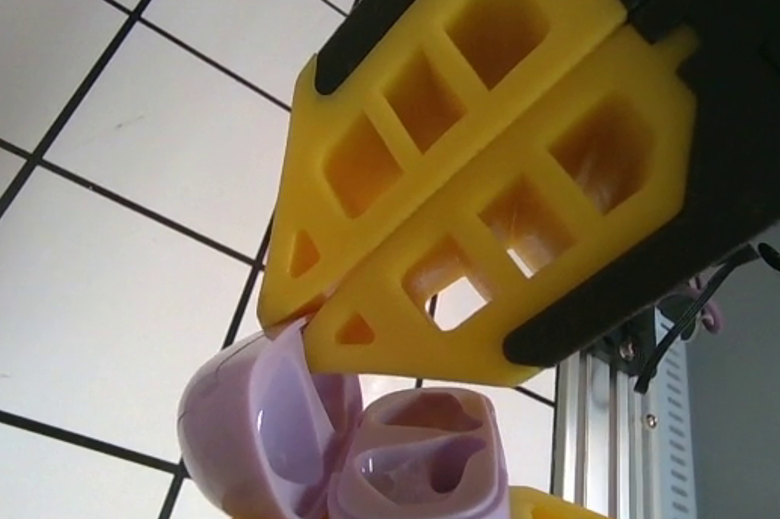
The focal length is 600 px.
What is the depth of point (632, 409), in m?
0.409
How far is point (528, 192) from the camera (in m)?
0.070
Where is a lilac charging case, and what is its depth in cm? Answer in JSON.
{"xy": [266, 426], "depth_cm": 6.4}
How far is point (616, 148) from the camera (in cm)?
6.9
